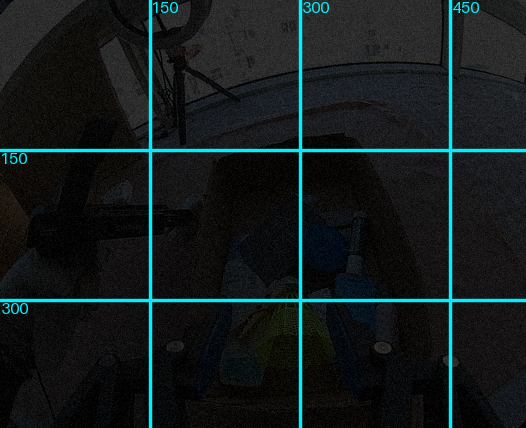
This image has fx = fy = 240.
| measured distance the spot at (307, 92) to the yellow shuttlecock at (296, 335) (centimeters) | 53.5 |
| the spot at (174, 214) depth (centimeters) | 23.9 |
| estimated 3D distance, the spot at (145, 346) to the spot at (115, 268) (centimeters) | 14.3 |
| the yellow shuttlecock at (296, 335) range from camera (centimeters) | 15.2 |
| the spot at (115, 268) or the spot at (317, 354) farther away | spot at (115, 268) |
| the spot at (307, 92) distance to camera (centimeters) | 51.8 |
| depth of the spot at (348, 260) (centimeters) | 21.1 |
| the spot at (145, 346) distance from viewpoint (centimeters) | 22.1 |
